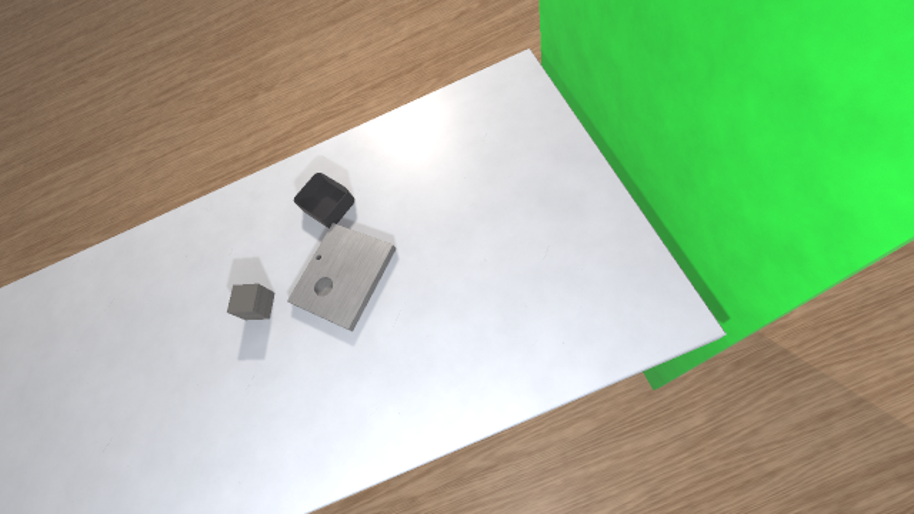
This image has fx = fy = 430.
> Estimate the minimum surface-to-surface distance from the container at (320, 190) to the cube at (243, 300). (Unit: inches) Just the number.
5.7
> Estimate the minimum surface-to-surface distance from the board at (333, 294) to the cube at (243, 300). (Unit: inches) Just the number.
1.5
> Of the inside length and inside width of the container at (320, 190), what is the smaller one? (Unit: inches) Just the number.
2.8
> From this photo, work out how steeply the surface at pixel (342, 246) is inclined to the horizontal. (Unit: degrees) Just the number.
0
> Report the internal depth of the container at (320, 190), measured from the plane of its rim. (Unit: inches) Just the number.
1.2
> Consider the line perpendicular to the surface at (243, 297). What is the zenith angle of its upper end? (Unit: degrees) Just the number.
0
